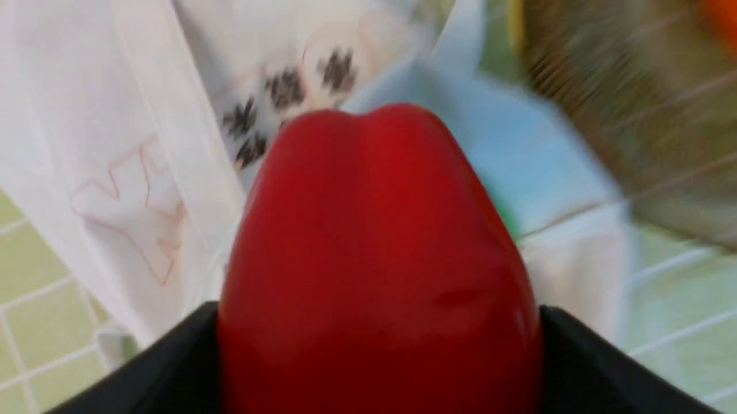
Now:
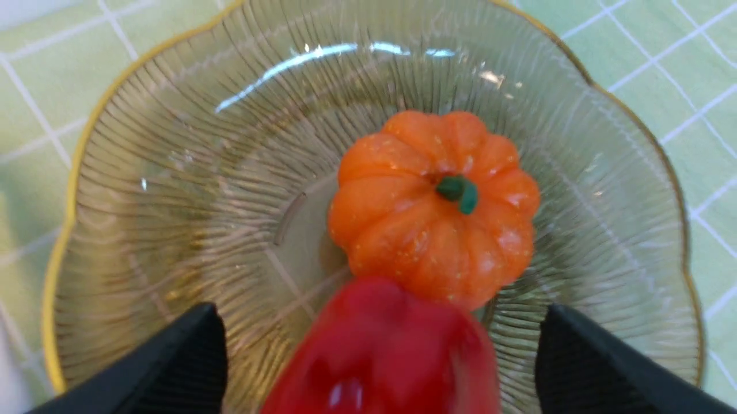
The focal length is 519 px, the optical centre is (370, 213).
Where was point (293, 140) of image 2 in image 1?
out of view
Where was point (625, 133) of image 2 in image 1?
out of view
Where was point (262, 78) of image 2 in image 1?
out of view
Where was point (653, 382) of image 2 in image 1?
on the gripper
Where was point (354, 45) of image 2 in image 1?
out of view
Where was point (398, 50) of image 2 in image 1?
out of view
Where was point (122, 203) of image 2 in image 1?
out of view
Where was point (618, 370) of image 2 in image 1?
on the gripper
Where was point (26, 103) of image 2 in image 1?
out of view
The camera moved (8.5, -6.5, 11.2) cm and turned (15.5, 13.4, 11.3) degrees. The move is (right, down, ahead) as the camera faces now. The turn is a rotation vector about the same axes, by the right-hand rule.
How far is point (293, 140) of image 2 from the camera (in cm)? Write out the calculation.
Same point in image 1: out of view, so can't triangulate
Depth by eye ≈ 24.5 cm
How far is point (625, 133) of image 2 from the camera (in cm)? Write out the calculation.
Same point in image 1: out of view, so can't triangulate
Depth by eye ≈ 31.0 cm
